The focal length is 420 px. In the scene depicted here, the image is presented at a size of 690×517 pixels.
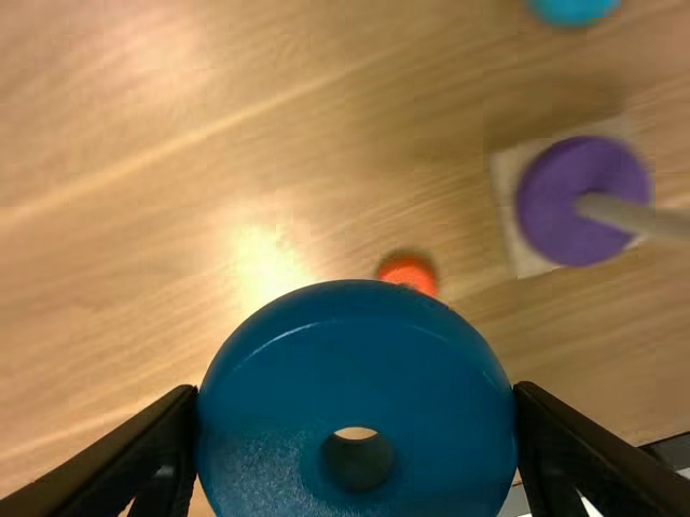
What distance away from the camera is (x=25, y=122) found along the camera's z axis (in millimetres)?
264

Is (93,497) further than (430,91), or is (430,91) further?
(430,91)

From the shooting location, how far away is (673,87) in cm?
26.2

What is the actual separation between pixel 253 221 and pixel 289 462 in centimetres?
22.0

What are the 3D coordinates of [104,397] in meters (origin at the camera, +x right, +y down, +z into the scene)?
(-0.188, 0.109, 0.321)

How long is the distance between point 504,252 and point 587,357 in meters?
0.108

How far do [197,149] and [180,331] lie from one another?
0.131 metres

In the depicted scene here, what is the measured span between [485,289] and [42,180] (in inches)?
12.13

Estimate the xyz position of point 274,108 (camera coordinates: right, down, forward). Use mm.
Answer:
(-46, -93, 263)

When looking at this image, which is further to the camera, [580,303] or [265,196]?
[580,303]

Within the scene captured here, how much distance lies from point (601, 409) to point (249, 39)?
1.203 feet

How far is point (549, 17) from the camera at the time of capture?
0.795ft

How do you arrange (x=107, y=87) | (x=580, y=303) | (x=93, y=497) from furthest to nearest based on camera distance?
(x=580, y=303) > (x=107, y=87) > (x=93, y=497)

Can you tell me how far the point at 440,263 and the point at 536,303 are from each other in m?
0.077

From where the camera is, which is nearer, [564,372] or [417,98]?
[417,98]

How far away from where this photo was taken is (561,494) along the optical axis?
65 mm

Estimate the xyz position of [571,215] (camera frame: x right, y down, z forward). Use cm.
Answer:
(13.0, -2.4, 24.3)

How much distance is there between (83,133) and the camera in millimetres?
266

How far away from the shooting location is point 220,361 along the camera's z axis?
0.081 metres

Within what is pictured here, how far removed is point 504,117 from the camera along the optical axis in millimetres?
266

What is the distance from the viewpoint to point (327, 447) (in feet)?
0.291

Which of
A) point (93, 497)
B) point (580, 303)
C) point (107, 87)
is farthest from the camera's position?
point (580, 303)

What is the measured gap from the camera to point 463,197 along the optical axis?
0.280 metres
